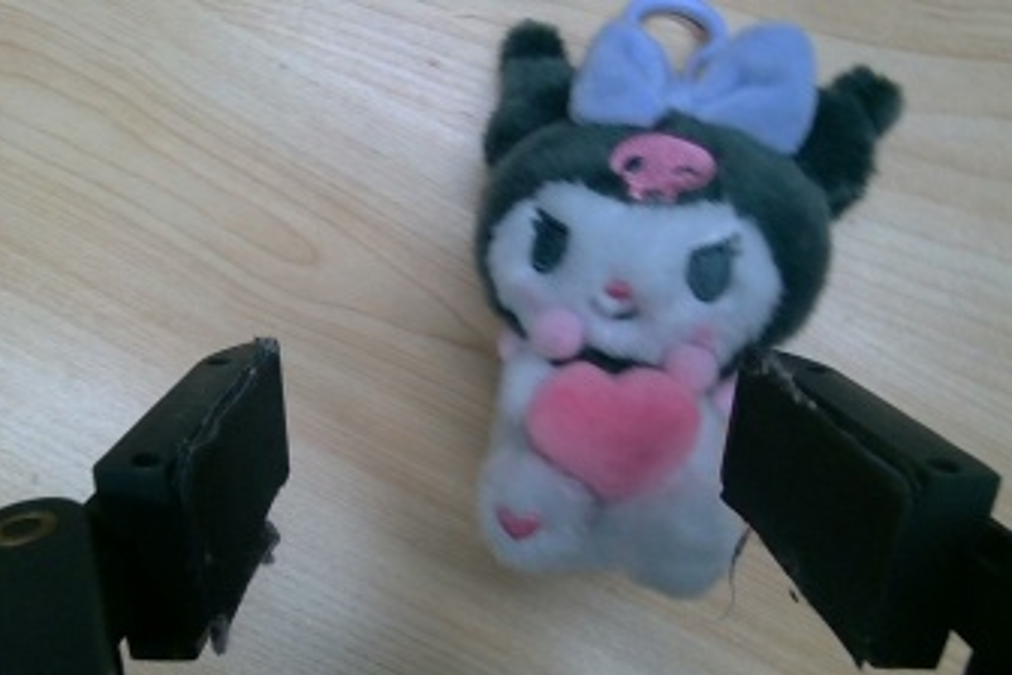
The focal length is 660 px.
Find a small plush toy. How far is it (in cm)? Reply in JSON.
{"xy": [679, 173], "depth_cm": 12.5}
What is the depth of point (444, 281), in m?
0.171
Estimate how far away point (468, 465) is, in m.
0.168
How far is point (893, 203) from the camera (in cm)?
17.4
